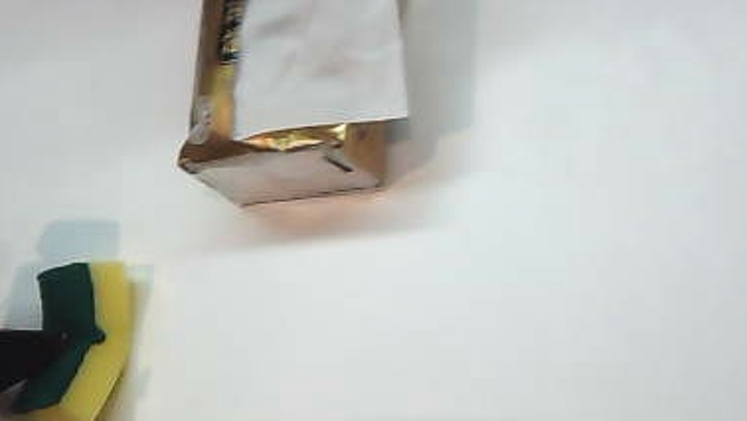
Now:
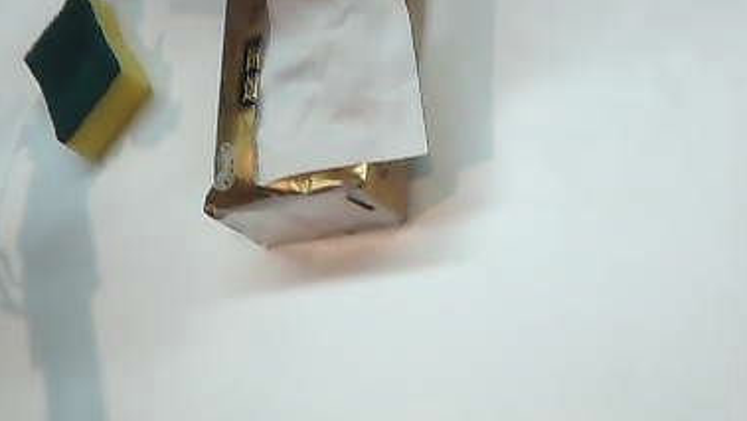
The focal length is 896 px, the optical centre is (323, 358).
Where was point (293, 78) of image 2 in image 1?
[274, 33]
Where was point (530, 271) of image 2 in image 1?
[504, 241]
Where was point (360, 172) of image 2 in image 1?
[339, 133]
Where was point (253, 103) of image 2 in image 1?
[233, 57]
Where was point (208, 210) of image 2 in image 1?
[182, 164]
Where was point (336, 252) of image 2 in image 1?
[311, 213]
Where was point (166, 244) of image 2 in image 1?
[138, 198]
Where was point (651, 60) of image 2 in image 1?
[634, 33]
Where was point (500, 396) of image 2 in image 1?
[469, 364]
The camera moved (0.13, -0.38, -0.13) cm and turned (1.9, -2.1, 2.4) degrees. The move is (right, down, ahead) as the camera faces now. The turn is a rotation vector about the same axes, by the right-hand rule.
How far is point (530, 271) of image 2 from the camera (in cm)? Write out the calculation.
Match in image 1: (504, 241)
Lens distortion: small
Without the rotation = (504, 241) rotated by (-1.9, 2.1, -2.4) degrees = (533, 262)
Parallax in y = 262 − 271 = -9 px, too small to triangulate
Depth ≈ 41.0 cm
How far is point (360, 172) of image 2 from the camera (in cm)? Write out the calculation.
Match in image 1: (339, 133)
Lens distortion: small
Without the rotation = (339, 133) rotated by (-1.9, 2.1, -2.4) degrees = (363, 163)
Parallax in y = 163 − 172 = -9 px, too small to triangulate
Depth ≈ 42.1 cm
